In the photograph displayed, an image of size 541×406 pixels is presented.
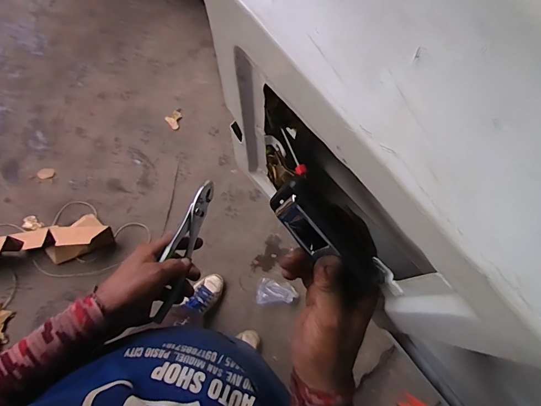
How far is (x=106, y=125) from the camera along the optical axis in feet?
5.256

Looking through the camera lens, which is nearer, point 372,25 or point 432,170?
point 432,170

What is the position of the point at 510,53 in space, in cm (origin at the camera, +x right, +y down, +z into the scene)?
(11.0, -6.8, 16.6)

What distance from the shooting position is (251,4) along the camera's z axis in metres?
0.174

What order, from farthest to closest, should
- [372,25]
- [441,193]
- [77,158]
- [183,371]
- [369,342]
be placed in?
[77,158] > [369,342] > [183,371] > [372,25] > [441,193]

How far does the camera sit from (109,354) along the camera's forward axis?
1.254 ft

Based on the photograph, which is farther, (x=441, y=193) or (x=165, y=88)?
(x=165, y=88)

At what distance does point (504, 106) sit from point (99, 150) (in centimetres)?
165.4

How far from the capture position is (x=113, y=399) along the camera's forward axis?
29.2 centimetres

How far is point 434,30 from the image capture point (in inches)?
6.70

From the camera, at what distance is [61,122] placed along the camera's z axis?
62.34 inches

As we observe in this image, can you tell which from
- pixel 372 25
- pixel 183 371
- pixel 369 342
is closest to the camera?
pixel 372 25

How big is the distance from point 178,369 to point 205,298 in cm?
101.1

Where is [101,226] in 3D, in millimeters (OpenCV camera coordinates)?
(-651, 93, 1403)

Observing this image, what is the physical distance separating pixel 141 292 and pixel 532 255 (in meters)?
0.377

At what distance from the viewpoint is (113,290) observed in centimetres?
39.9

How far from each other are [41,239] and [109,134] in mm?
511

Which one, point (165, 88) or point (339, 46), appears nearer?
point (339, 46)

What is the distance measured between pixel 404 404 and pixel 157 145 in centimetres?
138.4

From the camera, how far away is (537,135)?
15.6cm

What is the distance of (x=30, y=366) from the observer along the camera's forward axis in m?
0.358

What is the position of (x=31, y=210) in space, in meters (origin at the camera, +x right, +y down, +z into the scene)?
(-1.004, 0.031, 1.525)

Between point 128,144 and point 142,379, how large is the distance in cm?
140.3
